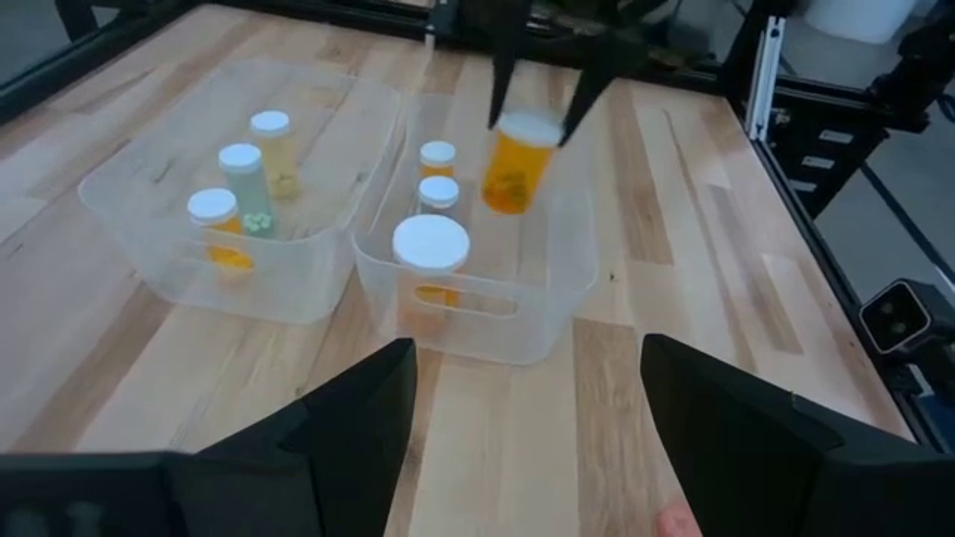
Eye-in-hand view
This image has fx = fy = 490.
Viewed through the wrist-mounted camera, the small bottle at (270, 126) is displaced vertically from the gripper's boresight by 3.7 centimeters up.
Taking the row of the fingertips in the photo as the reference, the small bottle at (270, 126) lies above it.
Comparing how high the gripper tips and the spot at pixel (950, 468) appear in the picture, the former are higher.
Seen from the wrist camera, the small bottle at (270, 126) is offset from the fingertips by 16.4 centimeters to the left.
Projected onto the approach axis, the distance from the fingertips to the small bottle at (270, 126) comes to 26.7 centimeters.
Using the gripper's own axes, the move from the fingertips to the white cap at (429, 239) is 4.2 centimeters to the left, 2.2 centimeters down and 17.5 centimeters forward.
